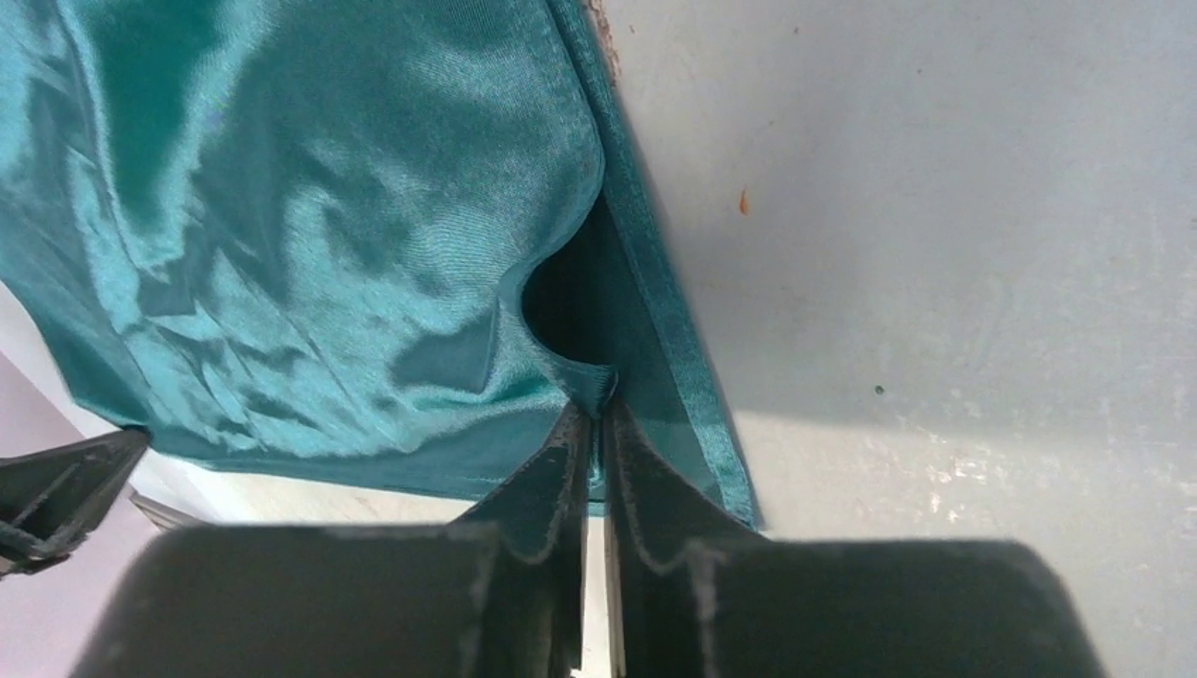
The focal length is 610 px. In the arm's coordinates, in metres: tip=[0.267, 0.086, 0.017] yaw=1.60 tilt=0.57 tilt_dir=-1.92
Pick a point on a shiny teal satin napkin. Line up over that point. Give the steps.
Shiny teal satin napkin: pixel (335, 267)
Going straight down, the gripper lands at: (610, 392)
Gap right in the picture: about -0.092 m
Gap up in the picture: about 0.010 m
Picture right, in the arm's axes = (cos(yaw), sin(yaw)) = (cos(1.60), sin(1.60)) = (-0.029, 1.000)
Picture up, in the arm's axes = (-sin(yaw), cos(yaw)) = (-1.000, -0.029)
Move = gap right * picture right + gap up * picture up = -0.092 * (-0.029, 1.000) + 0.010 * (-1.000, -0.029) = (-0.007, -0.092) m
New position = tip + move = (0.267, 0.086) + (-0.007, -0.092) = (0.260, -0.006) m
Distance to move = sqrt((-0.007)^2 + (-0.092)^2) = 0.092 m
Lined up to begin with (within 0.02 m)? 0.092 >= 0.02, so no
